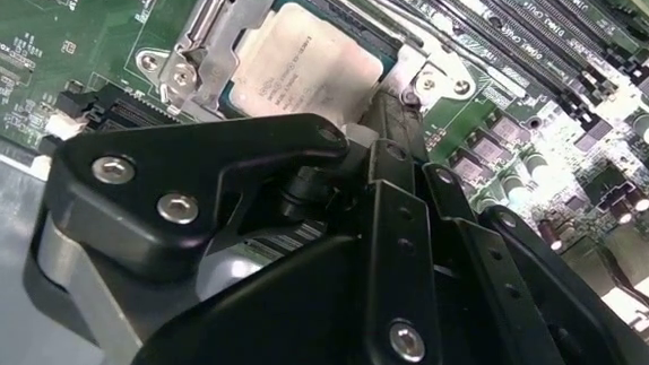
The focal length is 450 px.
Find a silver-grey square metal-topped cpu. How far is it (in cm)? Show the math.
Pixel: (300, 63)
Opposite edges: (246, 44), (361, 113)
Span in the image = √((361 - 246)² + (113 - 44)²) = 134 px
Physical span ≈ 4.5 cm
Distance = focal length × physical span / span in the image = 450 × 4.5 / 134 = 15.1 cm
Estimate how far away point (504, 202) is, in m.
0.186
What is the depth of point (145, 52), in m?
0.154
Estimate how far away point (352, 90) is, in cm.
15.3
